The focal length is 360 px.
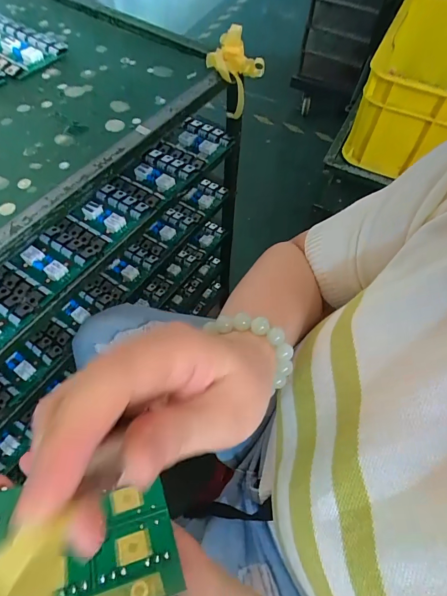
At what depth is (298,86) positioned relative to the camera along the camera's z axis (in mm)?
1704

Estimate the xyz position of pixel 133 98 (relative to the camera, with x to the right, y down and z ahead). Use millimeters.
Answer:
(-119, -265, 484)

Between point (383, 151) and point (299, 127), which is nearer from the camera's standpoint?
point (383, 151)

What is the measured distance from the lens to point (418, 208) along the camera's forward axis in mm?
238

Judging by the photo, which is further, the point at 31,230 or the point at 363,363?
the point at 31,230

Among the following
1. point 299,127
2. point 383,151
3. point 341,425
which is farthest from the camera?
point 299,127

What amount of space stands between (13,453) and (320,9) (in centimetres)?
186.9

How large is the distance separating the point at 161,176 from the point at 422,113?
20.49 inches

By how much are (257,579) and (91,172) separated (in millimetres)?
499

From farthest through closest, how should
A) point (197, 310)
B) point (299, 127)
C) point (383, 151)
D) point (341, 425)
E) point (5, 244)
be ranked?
point (299, 127) → point (197, 310) → point (383, 151) → point (5, 244) → point (341, 425)

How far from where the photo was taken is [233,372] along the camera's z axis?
0.166 m

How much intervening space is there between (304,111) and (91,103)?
1510 millimetres

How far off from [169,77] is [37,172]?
0.805 feet

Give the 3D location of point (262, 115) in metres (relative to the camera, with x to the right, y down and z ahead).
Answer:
(0.192, -0.884, 1.752)

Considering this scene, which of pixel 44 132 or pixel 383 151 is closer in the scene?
pixel 44 132

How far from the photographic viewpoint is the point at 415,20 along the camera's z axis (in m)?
0.800

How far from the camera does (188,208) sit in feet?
2.252

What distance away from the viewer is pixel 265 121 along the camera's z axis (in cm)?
175.7

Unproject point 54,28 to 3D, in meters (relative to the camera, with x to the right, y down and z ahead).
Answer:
(-0.271, -0.435, 0.586)

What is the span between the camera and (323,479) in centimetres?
22.6

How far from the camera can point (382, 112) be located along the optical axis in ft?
2.242

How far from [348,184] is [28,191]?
0.654 meters

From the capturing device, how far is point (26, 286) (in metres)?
0.454
